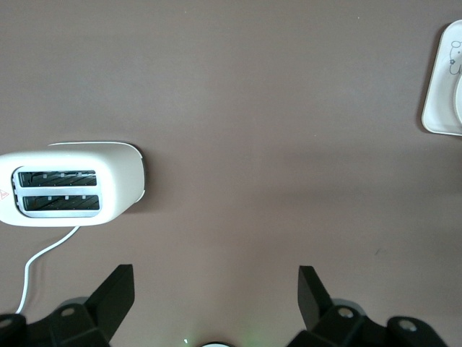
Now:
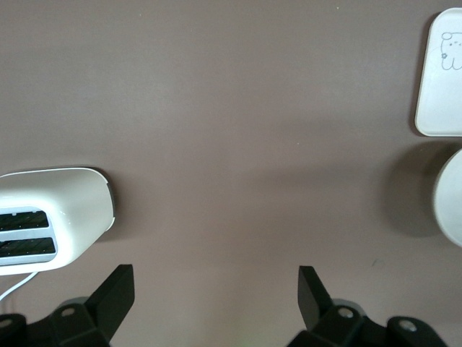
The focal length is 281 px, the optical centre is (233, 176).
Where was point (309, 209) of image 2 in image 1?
[321, 196]
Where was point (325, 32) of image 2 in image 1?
[346, 37]
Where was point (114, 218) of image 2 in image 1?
[144, 191]
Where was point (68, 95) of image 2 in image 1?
[115, 77]
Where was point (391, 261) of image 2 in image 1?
[394, 251]
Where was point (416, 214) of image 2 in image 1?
[418, 208]
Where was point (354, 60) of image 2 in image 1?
[370, 63]
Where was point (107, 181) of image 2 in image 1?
[141, 157]
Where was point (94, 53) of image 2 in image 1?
[142, 42]
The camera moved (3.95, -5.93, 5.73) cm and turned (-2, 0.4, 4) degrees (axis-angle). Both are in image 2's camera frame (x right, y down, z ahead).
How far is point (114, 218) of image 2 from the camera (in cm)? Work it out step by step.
In image 1: (144, 191)
Lens distortion: small
Corrected for the turn = (144, 191) rotated by (2, -0.4, -4) degrees = (143, 187)
Shift in y = 187 - 218 = -31 px
Pixels from centre = 187 - 176 = 11 px
Depth = (focal length * move down - pixels from centre * move ahead) / shift = (281 * (-5.93) - 11 * 5.73) / (-31) = (-1666.33 - 63.03) / (-31) = -1729.36 / (-31) = 55.8 cm
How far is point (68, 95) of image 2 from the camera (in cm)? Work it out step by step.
In image 1: (115, 77)
Lens distortion: small
Corrected for the turn = (115, 77) rotated by (2, -0.4, -4) degrees = (104, 74)
Shift in x = 104 - 68 = 36 px
Pixels from centre = 104 - 233 = -129 px
Depth = (focal length * move right - pixels from centre * move ahead) / shift = (281 * 3.95 - (-129) * 5.73) / 36 = (1109.95 - (-739.17)) / 36 = 1849.12 / 36 = 51.4 cm
